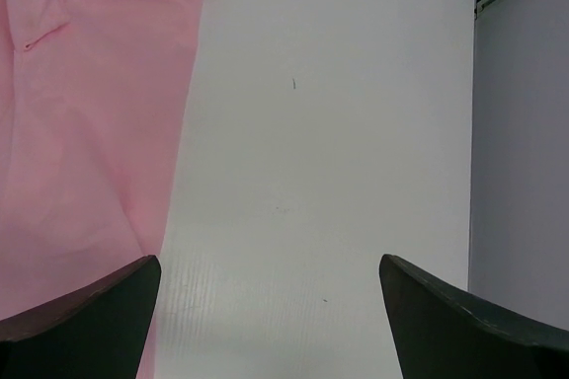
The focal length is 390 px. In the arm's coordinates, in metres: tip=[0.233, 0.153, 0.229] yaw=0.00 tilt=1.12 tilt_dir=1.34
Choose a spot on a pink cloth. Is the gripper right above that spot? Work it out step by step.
Pink cloth: pixel (78, 67)
Going straight down, the gripper lands at: (167, 280)
Error right in the picture ≈ -0.087 m
Error up in the picture ≈ 0.176 m
Picture right, in the arm's axes = (cos(yaw), sin(yaw)) = (cos(0.00), sin(0.00)) = (1.000, 0.000)
Picture up, in the arm's axes = (-sin(yaw), cos(yaw)) = (0.000, 1.000)
Move = error right × picture right + error up × picture up = -0.087 × (1.000, 0.000) + 0.176 × (0.000, 1.000) = (-0.087, 0.176) m
New position = tip + move = (0.233, 0.153) + (-0.087, 0.176) = (0.146, 0.329) m
Length of the move = √((-0.087)² + 0.176²) = 0.196 m
Lined up (within 0.02 m)? 0.196 ≥ 0.02, so no
